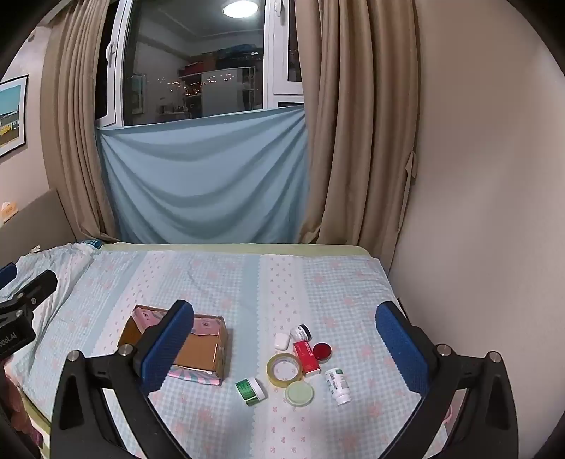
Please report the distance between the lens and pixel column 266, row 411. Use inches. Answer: Approx. 16.7 in
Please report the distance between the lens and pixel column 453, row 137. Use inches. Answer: Approx. 20.2 in
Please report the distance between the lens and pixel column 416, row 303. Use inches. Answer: Approx. 31.0 in
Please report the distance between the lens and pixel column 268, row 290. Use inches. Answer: Approx. 31.1 in
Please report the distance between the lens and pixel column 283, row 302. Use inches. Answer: Approx. 29.2 in
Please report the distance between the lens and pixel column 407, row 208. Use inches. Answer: Approx. 34.8 in
